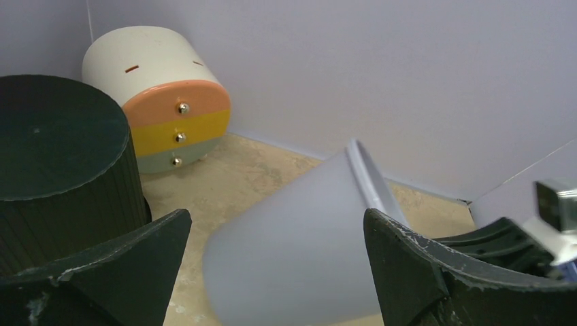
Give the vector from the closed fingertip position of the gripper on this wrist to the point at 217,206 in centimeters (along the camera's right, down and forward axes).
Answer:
(-16.0, 6.5, 50.3)

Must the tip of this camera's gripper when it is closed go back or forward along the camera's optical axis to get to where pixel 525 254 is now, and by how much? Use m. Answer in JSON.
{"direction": "forward", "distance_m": 0.106}

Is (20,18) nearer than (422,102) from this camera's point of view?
Yes

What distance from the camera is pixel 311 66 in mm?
657

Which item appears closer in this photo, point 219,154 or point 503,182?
point 219,154

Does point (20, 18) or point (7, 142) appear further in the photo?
point (20, 18)

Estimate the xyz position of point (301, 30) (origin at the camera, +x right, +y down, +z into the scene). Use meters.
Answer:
(0.019, -0.279, 0.598)

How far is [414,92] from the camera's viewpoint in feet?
2.285

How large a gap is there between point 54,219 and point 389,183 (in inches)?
32.21

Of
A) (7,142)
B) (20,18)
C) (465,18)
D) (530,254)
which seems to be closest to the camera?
(530,254)

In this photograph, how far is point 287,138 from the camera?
0.816 metres

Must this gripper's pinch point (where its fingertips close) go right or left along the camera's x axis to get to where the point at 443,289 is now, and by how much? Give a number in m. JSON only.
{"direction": "right", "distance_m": 0.045}

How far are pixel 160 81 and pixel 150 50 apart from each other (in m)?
0.079

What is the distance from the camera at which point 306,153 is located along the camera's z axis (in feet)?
2.783

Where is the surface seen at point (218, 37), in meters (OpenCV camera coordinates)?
(-0.155, -0.272, 0.613)

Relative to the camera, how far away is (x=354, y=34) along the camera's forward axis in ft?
1.970

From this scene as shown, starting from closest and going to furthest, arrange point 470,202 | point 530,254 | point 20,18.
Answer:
point 530,254 → point 20,18 → point 470,202

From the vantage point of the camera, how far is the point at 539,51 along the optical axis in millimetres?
615

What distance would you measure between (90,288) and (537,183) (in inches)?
13.53

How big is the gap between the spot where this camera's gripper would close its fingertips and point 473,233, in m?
0.246

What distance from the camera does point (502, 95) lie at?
696mm

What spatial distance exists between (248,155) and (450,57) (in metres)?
0.523

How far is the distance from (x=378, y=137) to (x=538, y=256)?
57.6 centimetres

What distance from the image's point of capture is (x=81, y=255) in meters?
0.084

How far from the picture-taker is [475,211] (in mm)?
1005

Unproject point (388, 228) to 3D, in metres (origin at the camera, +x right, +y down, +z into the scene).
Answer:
(0.037, 0.024, 0.113)

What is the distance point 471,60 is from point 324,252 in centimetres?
54.6
